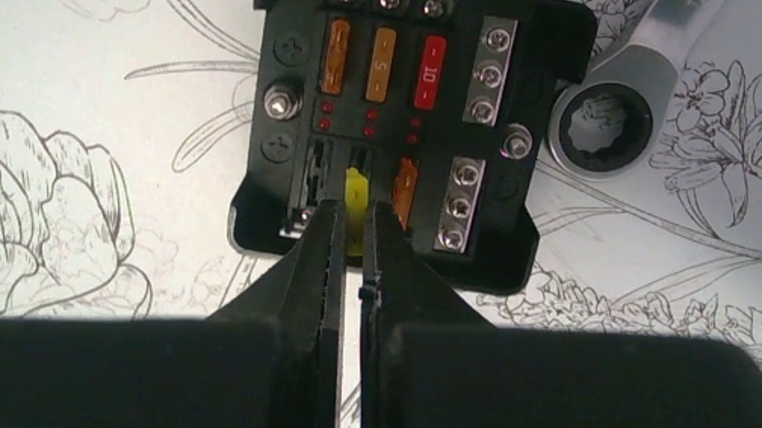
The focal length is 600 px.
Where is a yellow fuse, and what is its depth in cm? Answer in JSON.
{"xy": [384, 38], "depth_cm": 15.7}
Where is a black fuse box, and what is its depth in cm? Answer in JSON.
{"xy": [405, 86], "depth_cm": 16.2}
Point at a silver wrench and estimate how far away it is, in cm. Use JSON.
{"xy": [634, 79], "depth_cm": 17.7}
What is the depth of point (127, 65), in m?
0.190
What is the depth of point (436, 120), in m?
0.164
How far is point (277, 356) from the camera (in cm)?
3.3
